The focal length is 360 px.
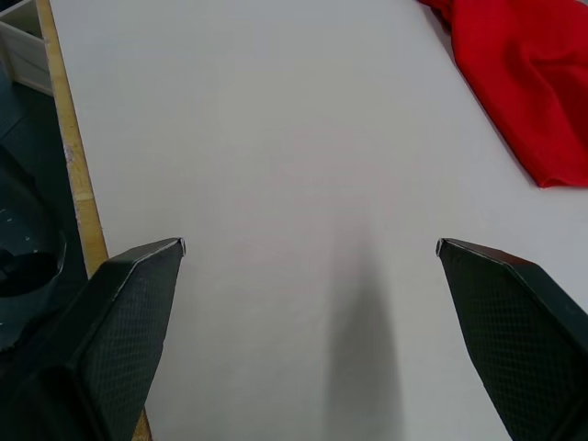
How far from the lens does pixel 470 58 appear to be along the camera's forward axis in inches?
9.05

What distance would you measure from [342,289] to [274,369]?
0.034m

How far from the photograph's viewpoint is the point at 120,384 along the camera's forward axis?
0.209 ft

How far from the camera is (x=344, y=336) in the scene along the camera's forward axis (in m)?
0.113

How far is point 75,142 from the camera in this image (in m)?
0.129

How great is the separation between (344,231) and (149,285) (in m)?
0.077

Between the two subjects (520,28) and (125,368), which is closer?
(125,368)

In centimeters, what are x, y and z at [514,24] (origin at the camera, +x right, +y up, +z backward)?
(15.8, 13.8, -25.0)

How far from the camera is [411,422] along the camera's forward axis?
0.102 metres

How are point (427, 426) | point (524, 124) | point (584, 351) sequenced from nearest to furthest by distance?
1. point (584, 351)
2. point (427, 426)
3. point (524, 124)

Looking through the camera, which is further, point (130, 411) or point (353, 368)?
point (353, 368)

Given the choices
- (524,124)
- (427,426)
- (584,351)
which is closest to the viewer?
(584,351)

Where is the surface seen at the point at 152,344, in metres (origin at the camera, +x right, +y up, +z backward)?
(-0.030, -0.027, -0.078)

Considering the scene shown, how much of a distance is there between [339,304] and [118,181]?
0.086 metres

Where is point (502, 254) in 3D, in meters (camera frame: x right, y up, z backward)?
(0.046, -0.008, -0.077)

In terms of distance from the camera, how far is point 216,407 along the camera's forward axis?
94 mm

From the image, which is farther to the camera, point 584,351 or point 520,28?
point 520,28

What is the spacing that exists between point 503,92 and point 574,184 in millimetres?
70

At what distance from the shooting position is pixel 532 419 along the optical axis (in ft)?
0.211

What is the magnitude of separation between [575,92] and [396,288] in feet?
0.636

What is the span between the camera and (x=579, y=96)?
0.215m

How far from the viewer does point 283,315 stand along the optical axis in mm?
112

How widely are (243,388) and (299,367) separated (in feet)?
0.057
